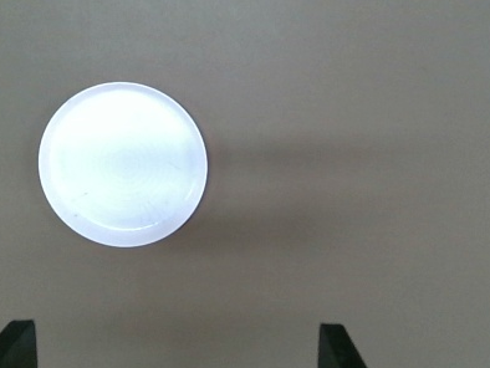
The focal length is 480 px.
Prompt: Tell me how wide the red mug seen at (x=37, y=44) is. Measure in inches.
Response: This photo doesn't show any red mug.

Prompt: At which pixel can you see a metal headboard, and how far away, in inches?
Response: I can't spot any metal headboard.

